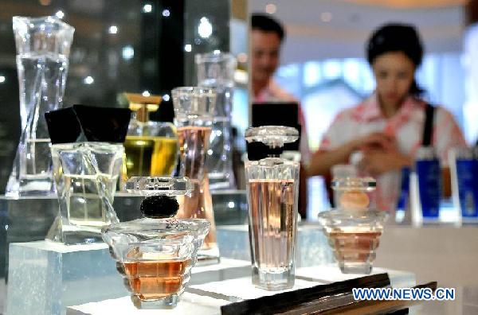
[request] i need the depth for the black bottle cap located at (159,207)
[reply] 67.8 cm
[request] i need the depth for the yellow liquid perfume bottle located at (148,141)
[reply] 82.9 cm
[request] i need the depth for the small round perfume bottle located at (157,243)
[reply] 66.4 cm
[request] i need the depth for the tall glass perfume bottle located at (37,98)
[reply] 80.9 cm
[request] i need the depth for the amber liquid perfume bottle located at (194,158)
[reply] 83.5 cm
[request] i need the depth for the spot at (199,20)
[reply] 102.4 cm
